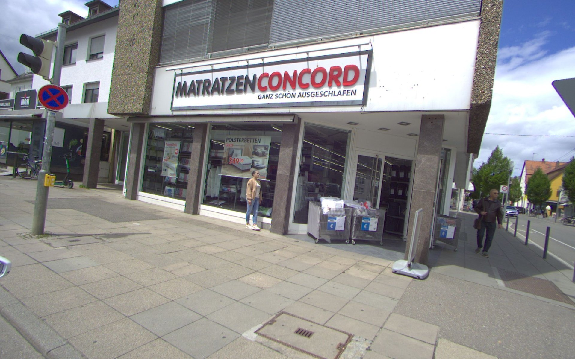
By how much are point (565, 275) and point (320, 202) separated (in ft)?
19.5

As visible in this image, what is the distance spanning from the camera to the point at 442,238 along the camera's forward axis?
325 inches

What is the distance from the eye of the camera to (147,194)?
34.6ft

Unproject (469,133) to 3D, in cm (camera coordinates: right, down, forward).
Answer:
(414, -119, 678)

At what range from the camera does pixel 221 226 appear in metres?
7.61

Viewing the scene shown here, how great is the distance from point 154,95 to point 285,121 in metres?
5.25

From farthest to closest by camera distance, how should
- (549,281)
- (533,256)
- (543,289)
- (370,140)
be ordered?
(533,256), (370,140), (549,281), (543,289)

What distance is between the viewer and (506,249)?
31.4 ft

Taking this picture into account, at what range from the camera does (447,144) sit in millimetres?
8326

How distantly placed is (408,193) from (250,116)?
5376 mm

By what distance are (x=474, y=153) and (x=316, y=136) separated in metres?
4.90

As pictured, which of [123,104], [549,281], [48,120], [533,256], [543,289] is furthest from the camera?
[48,120]

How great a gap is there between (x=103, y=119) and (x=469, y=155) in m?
13.8

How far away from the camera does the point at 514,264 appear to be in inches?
286

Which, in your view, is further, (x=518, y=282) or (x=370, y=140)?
(x=370, y=140)

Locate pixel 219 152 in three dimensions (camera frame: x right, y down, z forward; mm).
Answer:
(-2352, -1143, 10040)

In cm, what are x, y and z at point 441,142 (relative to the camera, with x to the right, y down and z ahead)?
(290, -83, 562)

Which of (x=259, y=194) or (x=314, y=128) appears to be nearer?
(x=259, y=194)

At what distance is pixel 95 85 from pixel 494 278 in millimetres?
20900

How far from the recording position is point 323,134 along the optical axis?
946cm

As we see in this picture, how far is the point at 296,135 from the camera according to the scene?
7.39 m

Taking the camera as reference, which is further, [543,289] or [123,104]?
[123,104]

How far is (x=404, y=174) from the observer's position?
364 inches
